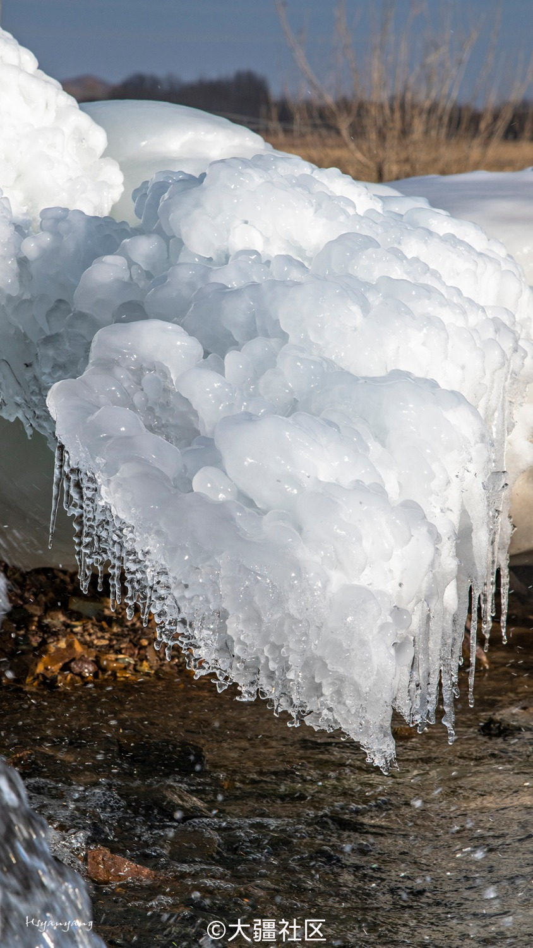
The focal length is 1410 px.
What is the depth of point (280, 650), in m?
1.66
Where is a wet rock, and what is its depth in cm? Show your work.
Location: (163, 756)
Edges: (119, 749), (204, 762)
Size in pixels = √((204 − 119)² + (762 − 749)²) = 86 px
Real size ≈ 14.1 cm
Distance = focal length × real size / size in pixels = 1410 × 14.1 / 86 = 231.2 cm
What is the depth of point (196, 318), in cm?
186.8
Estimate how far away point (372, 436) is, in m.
1.77
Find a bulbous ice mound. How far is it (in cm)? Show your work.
Location: (166, 141)
Edges: (107, 143), (269, 145)
Size in pixels = √((269 − 107)² + (145 − 143)²) = 162 px
Real size ≈ 27.3 cm
Distance = focal length × real size / size in pixels = 1410 × 27.3 / 162 = 237.6 cm
